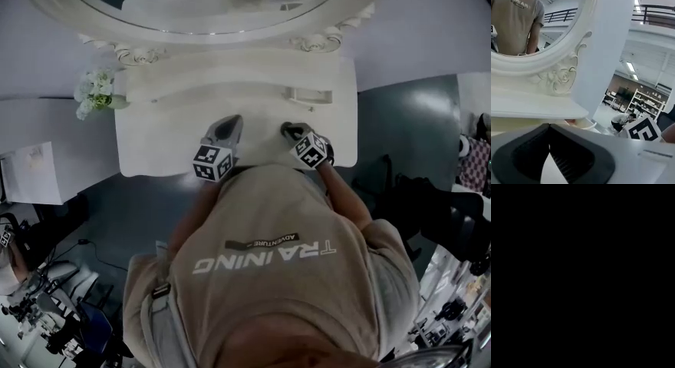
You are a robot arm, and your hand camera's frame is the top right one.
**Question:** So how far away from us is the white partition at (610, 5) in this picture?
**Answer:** 48.3 centimetres

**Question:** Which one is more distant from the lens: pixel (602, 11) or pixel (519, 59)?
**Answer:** pixel (602, 11)

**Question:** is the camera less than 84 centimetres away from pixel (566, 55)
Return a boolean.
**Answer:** true

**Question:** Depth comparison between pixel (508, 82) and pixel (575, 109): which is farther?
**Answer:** pixel (575, 109)

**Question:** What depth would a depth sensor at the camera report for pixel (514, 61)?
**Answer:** 22.4 centimetres

